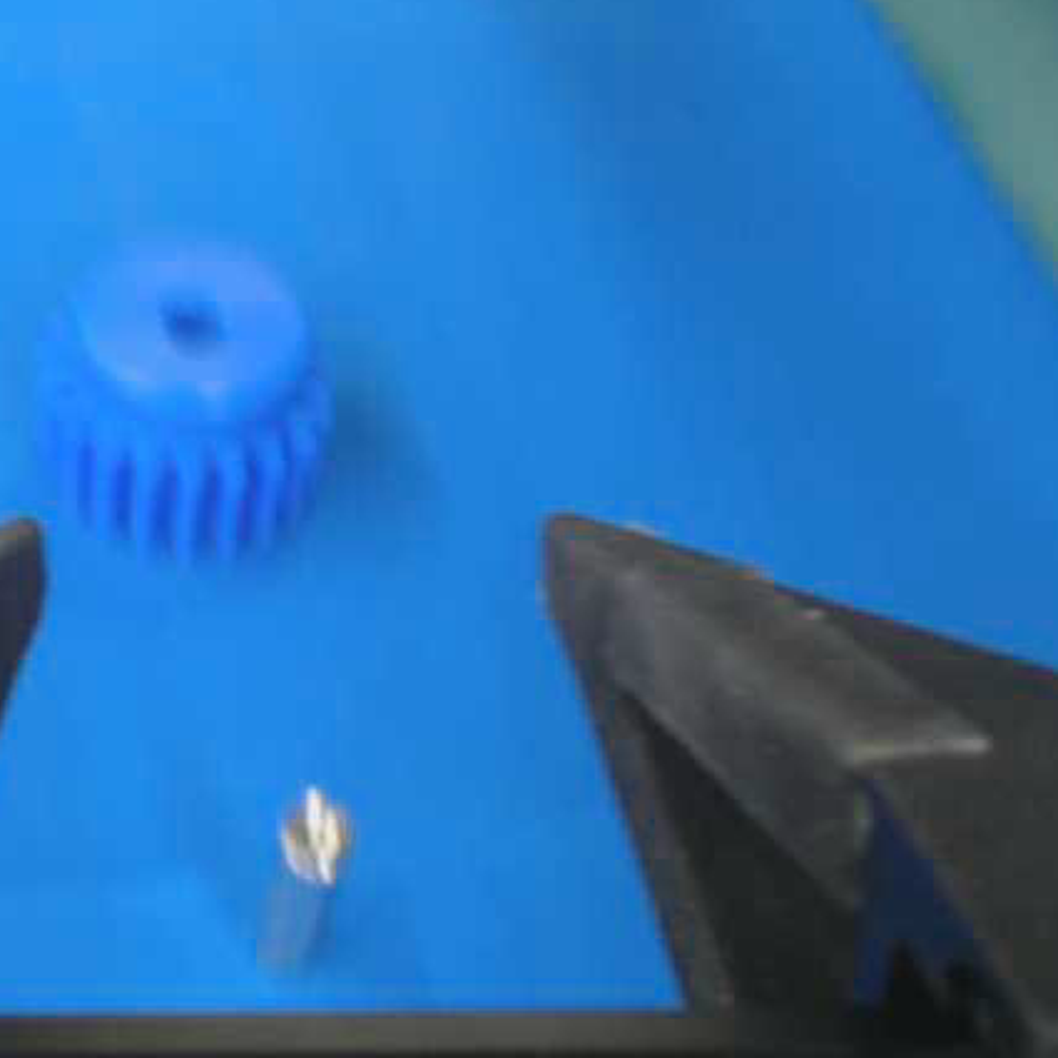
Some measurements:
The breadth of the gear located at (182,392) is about 6.1 cm.
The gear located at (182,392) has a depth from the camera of 33.1 cm.
